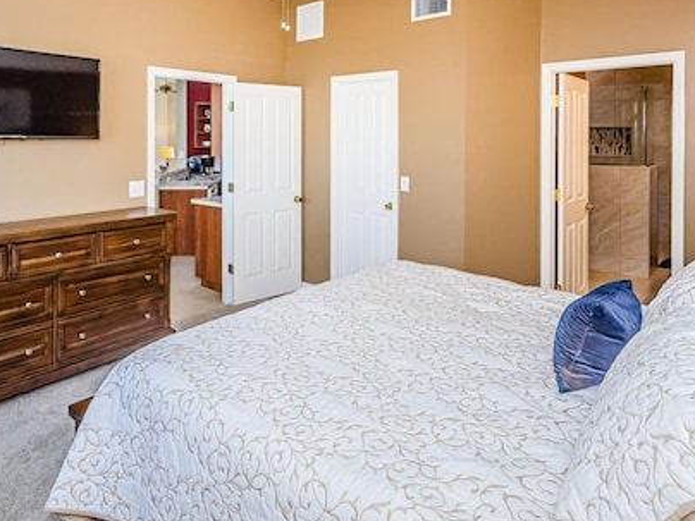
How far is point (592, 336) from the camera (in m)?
1.584
